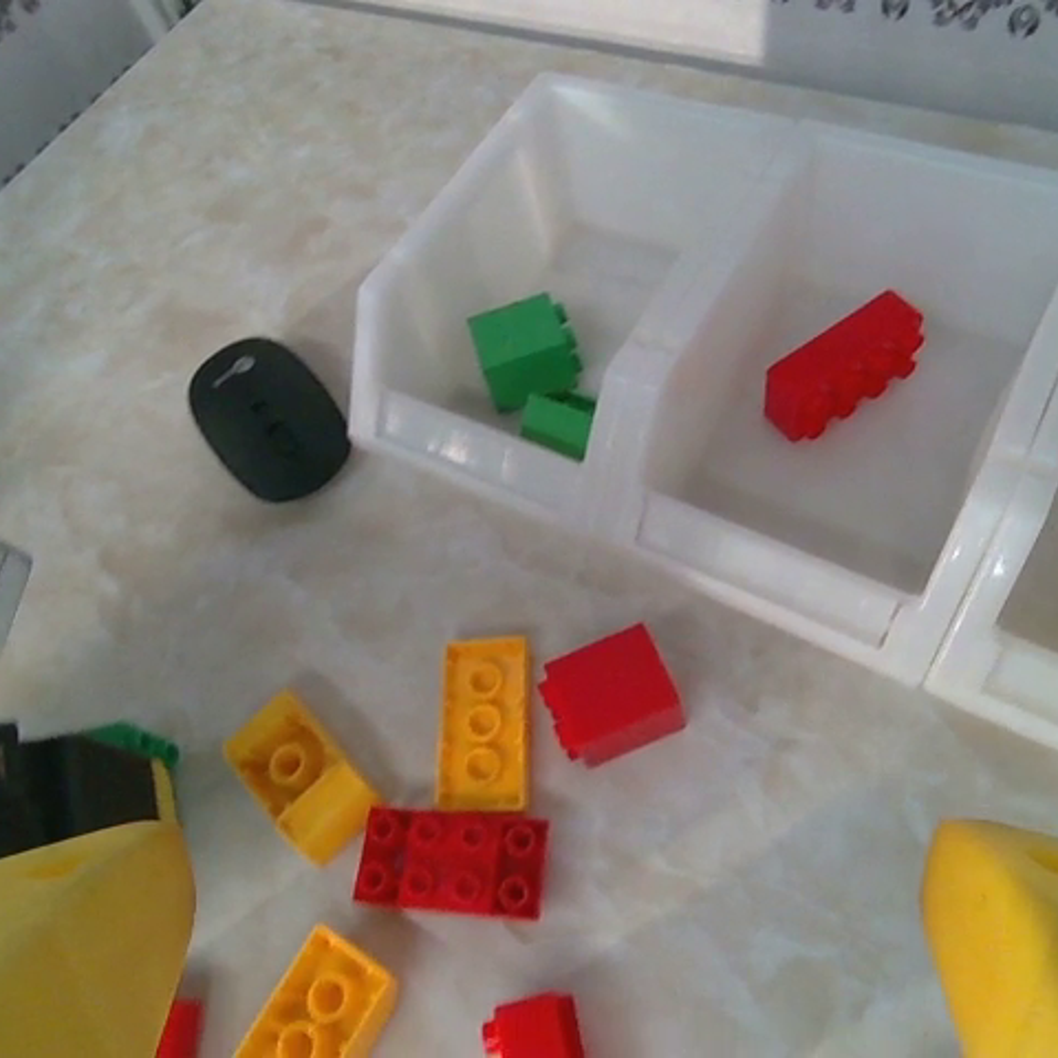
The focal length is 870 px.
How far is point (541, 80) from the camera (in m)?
0.378
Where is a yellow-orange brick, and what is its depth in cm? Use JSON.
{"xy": [483, 721], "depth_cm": 31.9}
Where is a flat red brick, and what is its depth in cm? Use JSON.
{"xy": [452, 860], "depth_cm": 28.6}
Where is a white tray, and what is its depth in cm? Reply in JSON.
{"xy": [609, 503], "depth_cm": 31.2}
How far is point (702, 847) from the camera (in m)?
0.292
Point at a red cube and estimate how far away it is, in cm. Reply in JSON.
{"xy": [609, 693], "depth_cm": 29.1}
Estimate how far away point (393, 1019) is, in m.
0.284
